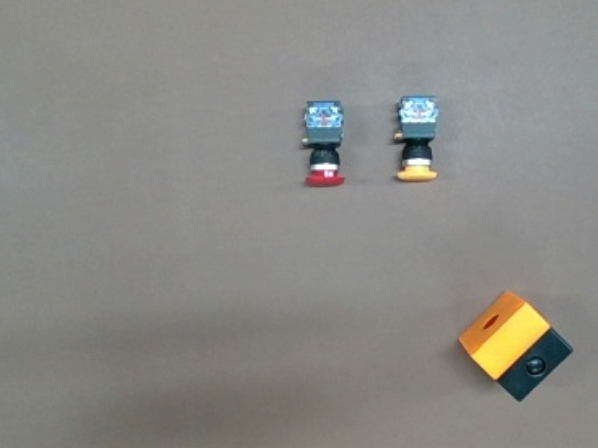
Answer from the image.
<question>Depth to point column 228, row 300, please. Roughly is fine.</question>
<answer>The depth is 0.65 m.</answer>
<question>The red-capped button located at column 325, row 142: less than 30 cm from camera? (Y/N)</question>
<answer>N</answer>
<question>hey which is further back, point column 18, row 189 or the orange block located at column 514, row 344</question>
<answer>Point column 18, row 189 sits farther back.</answer>
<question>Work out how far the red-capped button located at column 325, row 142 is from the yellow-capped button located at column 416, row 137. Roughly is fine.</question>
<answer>That's roughly 0.09 m.</answer>
